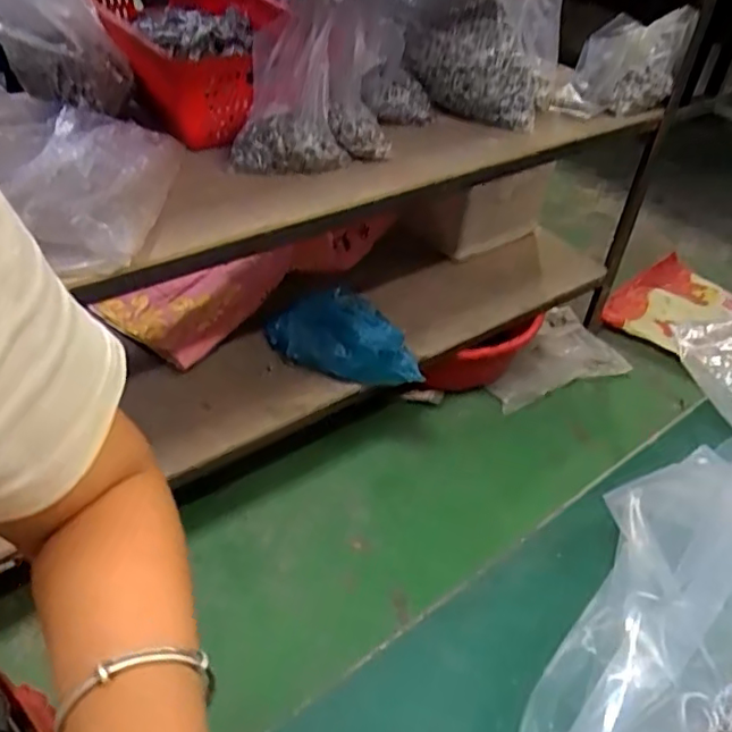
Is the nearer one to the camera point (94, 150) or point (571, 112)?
point (94, 150)

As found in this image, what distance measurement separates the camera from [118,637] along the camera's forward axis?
0.941 feet

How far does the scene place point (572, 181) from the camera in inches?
82.67

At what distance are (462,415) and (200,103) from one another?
0.808m

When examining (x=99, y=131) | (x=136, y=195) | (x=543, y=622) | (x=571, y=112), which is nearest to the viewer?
(x=543, y=622)

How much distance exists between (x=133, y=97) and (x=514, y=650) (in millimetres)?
1115

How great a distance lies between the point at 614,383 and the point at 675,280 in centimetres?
45.7

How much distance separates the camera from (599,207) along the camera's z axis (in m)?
2.072

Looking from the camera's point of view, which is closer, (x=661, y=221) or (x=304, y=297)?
(x=304, y=297)

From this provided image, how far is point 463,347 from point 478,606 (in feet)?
3.061

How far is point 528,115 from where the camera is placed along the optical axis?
104.5cm

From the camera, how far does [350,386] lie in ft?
3.813

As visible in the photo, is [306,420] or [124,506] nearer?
[124,506]

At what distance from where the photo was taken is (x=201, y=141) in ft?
3.313

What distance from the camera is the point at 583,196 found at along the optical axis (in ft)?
6.817

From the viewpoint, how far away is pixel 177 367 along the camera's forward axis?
3.632 feet

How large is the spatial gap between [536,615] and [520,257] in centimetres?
119.1

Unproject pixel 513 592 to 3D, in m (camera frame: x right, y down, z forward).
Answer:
(0.078, 0.120, 0.360)

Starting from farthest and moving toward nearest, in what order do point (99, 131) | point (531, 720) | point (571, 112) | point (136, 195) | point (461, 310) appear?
point (461, 310) > point (571, 112) > point (99, 131) > point (136, 195) > point (531, 720)

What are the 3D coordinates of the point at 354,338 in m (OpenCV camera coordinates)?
(-0.020, -0.047, 1.140)

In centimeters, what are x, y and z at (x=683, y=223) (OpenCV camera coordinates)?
(88.8, -40.0, 187.5)

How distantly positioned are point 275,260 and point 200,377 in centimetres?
44.4

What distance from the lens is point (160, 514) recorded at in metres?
0.331
